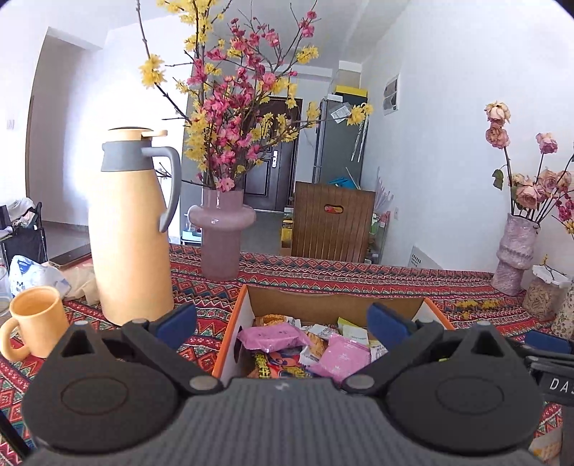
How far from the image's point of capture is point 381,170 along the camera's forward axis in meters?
2.380

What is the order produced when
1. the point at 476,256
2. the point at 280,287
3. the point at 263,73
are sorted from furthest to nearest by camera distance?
the point at 476,256 → the point at 280,287 → the point at 263,73

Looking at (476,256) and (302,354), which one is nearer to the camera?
(302,354)

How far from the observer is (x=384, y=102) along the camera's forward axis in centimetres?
221.9

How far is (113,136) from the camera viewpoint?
312mm

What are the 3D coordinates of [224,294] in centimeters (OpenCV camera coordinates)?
(-11.8, 11.1, 52.5)

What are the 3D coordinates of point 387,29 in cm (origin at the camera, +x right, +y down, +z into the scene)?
(108.1, -217.9, 199.0)

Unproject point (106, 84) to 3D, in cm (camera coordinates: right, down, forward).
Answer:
(-215.2, -187.7, 231.9)

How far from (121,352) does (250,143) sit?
42.3 centimetres

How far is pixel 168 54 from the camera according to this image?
219.9 centimetres

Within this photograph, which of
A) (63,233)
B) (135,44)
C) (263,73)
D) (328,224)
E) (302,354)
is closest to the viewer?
(302,354)

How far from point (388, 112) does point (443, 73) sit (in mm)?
1022

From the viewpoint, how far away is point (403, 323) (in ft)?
0.342

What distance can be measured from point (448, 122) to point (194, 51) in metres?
1.423

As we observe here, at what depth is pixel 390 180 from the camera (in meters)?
2.133

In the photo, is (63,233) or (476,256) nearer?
(476,256)

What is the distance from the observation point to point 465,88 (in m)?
0.990

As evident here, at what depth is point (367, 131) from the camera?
9.544 feet

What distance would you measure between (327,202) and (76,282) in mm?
1112

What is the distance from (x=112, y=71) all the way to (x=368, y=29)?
117.90 inches

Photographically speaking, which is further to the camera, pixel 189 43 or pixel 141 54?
pixel 141 54

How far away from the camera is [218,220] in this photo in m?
0.535

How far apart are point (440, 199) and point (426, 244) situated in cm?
29.1
